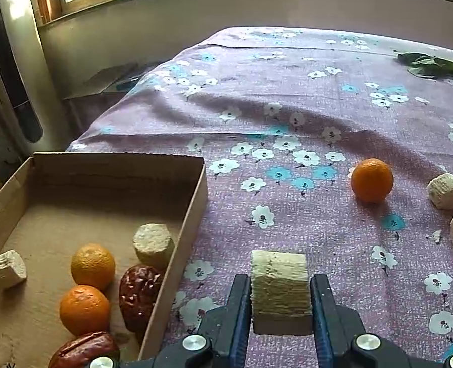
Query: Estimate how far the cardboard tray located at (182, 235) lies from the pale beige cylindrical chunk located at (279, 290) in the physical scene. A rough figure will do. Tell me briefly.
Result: It's about 0.10 meters.
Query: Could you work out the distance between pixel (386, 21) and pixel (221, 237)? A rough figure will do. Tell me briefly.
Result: Roughly 1.25 meters.
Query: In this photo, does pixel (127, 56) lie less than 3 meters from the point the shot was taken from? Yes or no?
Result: yes
